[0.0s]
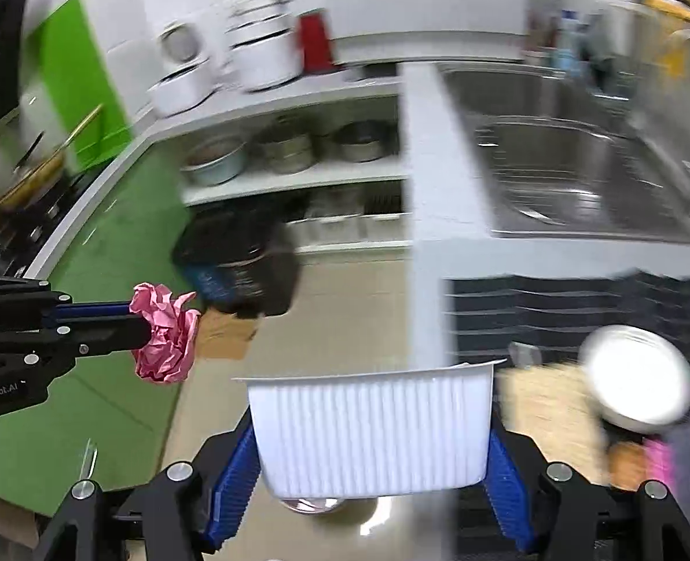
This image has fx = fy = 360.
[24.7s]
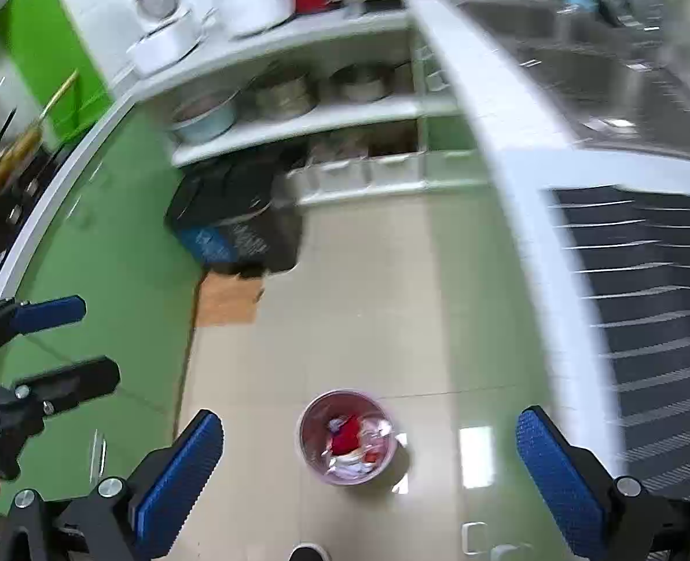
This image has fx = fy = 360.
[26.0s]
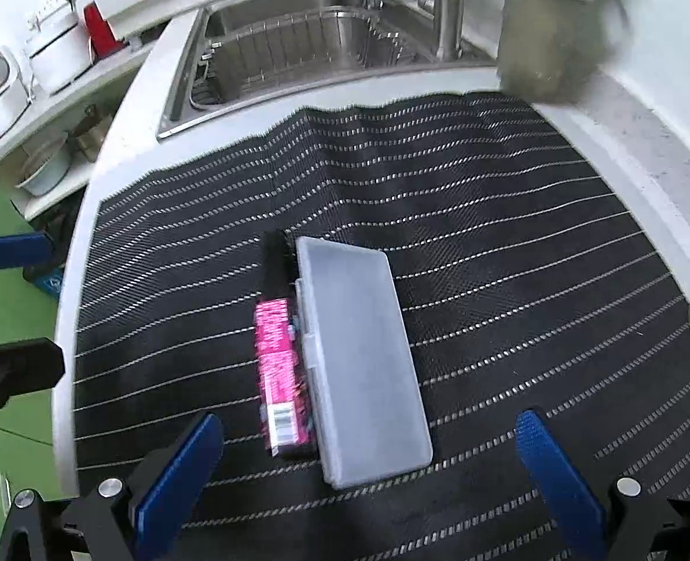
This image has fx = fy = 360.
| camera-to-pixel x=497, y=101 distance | 30 centimetres |
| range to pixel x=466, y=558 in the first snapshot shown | 17 centimetres |
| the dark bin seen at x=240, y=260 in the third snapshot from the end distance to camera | 118 centimetres |
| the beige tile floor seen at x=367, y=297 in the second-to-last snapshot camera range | 119 centimetres |
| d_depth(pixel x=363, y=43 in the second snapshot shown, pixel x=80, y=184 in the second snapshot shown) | 38 centimetres |
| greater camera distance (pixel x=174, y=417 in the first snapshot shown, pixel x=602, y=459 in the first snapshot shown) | pixel x=174, y=417 in the first snapshot shown |
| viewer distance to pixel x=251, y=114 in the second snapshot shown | 127 centimetres |
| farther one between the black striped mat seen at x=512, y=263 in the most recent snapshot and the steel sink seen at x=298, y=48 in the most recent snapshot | the steel sink |
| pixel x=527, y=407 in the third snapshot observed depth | 16 centimetres |
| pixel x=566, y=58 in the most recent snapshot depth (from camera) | 24 centimetres |
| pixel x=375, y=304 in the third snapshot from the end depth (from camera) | 136 centimetres |
